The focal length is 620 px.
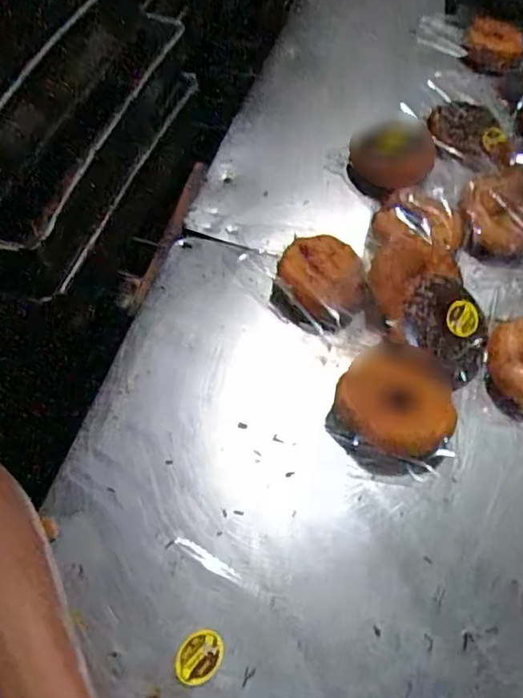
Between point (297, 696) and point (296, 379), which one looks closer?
point (297, 696)

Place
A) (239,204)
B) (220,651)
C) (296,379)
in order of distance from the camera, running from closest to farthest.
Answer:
(220,651)
(296,379)
(239,204)

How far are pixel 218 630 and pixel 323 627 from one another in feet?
0.278

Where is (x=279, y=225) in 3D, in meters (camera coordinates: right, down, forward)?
(0.020, -0.143, 0.720)

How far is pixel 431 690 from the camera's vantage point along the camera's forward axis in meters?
0.477

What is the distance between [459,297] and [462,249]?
13.4cm

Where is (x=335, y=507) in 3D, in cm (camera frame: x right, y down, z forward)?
(6.3, 13.7, 54.0)

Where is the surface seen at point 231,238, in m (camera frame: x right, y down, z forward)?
(-0.035, -0.126, 0.708)

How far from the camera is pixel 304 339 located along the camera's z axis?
2.078 ft

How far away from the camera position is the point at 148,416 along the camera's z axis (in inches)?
22.71

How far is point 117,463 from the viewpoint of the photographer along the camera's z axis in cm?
54.9

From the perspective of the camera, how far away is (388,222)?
694 mm

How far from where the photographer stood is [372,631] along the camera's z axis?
49.8 cm

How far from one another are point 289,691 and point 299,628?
0.144 feet

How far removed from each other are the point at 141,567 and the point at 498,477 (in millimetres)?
324

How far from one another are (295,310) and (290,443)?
15.1 cm

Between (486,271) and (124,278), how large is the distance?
403 millimetres

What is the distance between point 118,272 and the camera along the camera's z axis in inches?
26.35

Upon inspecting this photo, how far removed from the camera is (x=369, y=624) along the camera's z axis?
0.500m

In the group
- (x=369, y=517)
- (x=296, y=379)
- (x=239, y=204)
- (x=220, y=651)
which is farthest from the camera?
(x=239, y=204)

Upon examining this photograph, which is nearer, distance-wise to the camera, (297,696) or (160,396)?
(297,696)

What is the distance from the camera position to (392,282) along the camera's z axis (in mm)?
639

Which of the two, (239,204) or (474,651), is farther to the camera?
(239,204)
